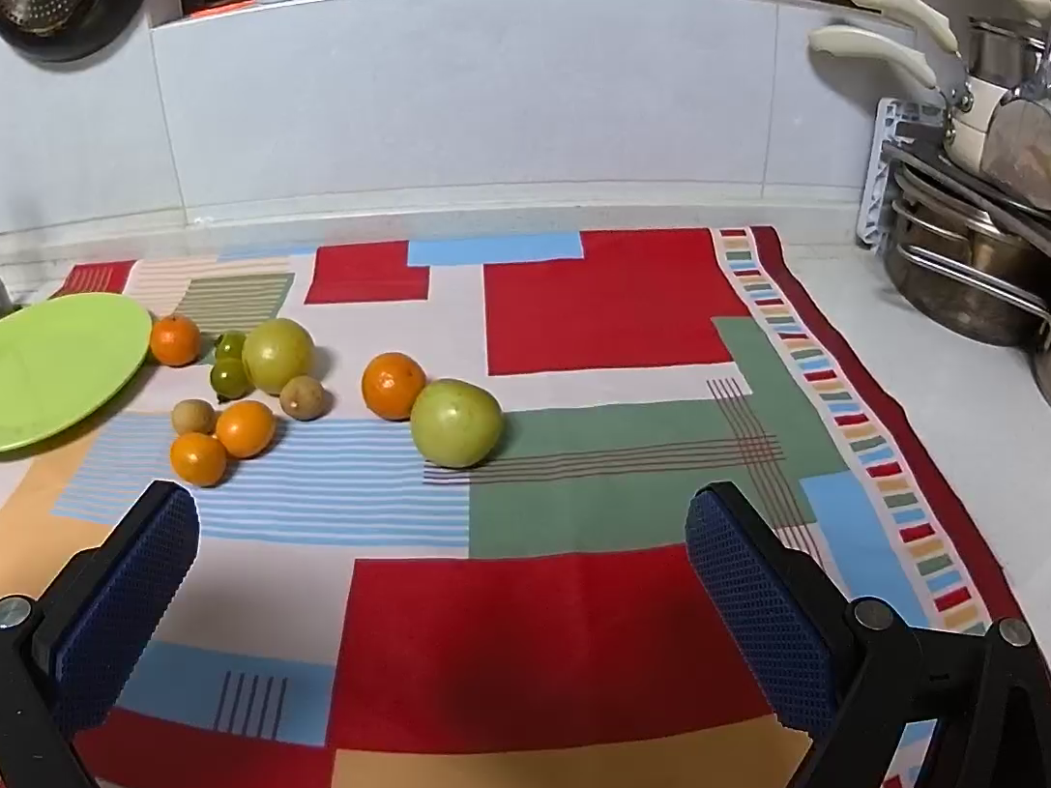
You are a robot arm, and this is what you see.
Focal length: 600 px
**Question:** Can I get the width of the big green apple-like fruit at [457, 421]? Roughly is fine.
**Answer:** 5 centimetres

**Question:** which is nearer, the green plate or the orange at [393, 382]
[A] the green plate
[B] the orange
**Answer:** B

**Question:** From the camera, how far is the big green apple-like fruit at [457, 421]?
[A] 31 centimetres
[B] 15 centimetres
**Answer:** A

